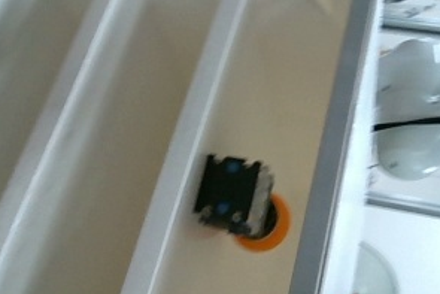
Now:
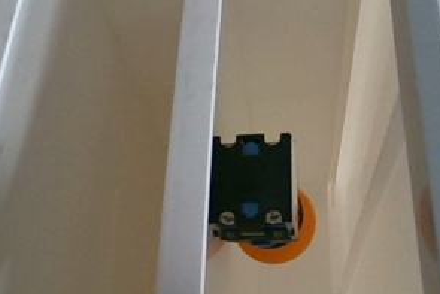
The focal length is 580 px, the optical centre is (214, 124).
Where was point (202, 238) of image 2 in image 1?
[171, 214]
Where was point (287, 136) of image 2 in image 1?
[257, 164]
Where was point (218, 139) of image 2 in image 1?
[212, 157]
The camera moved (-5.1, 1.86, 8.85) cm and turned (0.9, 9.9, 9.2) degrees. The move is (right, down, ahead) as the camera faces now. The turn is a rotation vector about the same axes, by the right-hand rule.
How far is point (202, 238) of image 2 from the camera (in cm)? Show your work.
Same point in image 1: (171, 214)
Lens distortion: small
With the camera's turn undone = (171, 214) rotated by (-0.9, -9.9, -9.2) degrees = (84, 240)
Parallax in x = 84 - 202 = -118 px
Pixels from centre = 84 - 214 = -130 px
Depth = (focal length * move right - pixels from centre * move ahead) / parallax = (580 * (-5.1) - (-130) * 8.85) / (-118) = (-2958 - (-1150.5)) / (-118) = -1807.5 / (-118) = 15.3 cm
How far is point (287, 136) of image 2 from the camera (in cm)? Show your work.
Same point in image 1: (257, 164)
Lens distortion: small
With the camera's turn undone = (257, 164) rotated by (-0.9, -9.9, -9.2) degrees = (164, 174)
Parallax in x = 164 - 287 = -123 px
Pixels from centre = 164 - 214 = -50 px
Depth = (focal length * move right - pixels from centre * move ahead) / parallax = (580 * (-5.1) - (-50) * 8.85) / (-123) = (-2958 - (-442.5)) / (-123) = -2515.5 / (-123) = 20.5 cm
